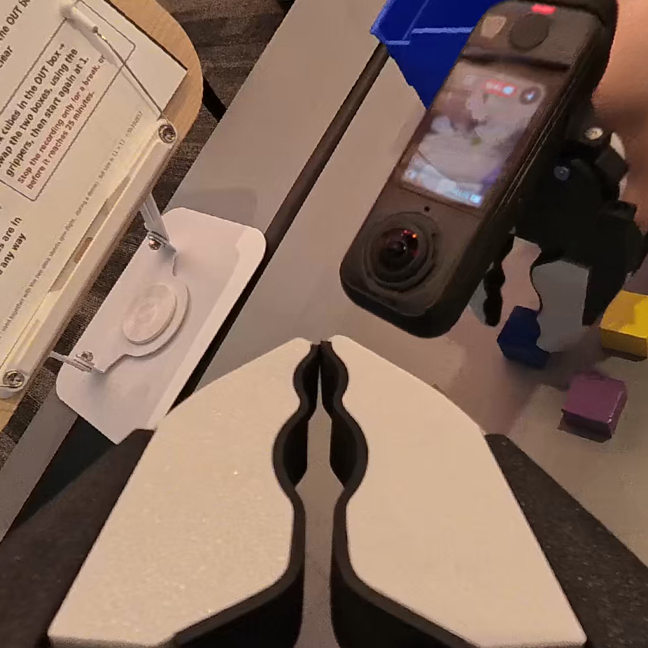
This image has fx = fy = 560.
<question>At what distance from the camera does the purple cube at pixel (593, 404) appear, in centimetres? Digits only.</question>
<answer>29.2</answer>
<question>Could you check if the point at (525, 476) is closer to the camera than 7 centimetres? Answer yes or no.</question>
<answer>no</answer>
<question>depth from camera for the yellow cube at pixel (632, 324)
Measure in centimetres. Digits only.</question>
<answer>30.2</answer>
